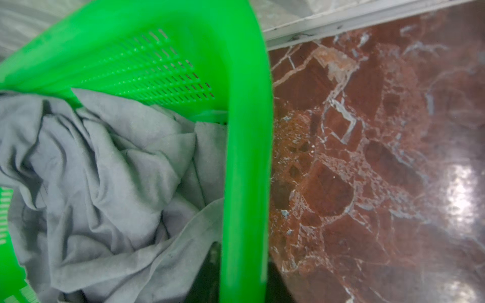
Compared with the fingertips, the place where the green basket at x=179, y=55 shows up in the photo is higher.
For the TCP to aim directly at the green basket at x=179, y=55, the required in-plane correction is 3.2 cm left and 9.0 cm up.
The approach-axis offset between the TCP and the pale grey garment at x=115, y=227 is 5.1 cm.
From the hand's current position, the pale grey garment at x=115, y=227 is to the left.
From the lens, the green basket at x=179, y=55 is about 10.2 cm away.
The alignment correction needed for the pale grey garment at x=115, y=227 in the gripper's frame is 11.0 cm left and 4.1 cm down.
